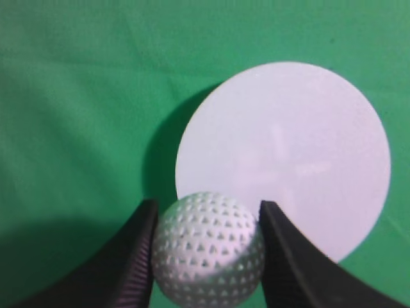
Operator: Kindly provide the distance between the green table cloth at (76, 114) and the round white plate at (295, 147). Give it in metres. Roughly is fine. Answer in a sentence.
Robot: It's about 0.14 meters.
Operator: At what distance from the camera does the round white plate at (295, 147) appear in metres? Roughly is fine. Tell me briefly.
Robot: Roughly 0.18 meters.
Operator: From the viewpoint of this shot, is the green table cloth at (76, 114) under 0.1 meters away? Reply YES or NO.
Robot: NO
